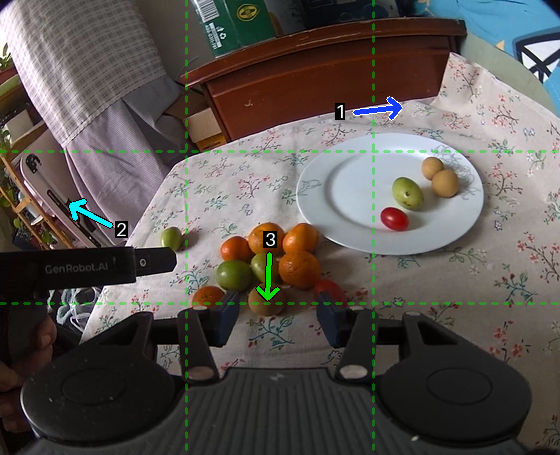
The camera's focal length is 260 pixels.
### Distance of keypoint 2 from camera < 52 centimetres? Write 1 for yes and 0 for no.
0

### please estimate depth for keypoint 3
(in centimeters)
19.4

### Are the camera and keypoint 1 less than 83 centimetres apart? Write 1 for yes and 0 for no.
1

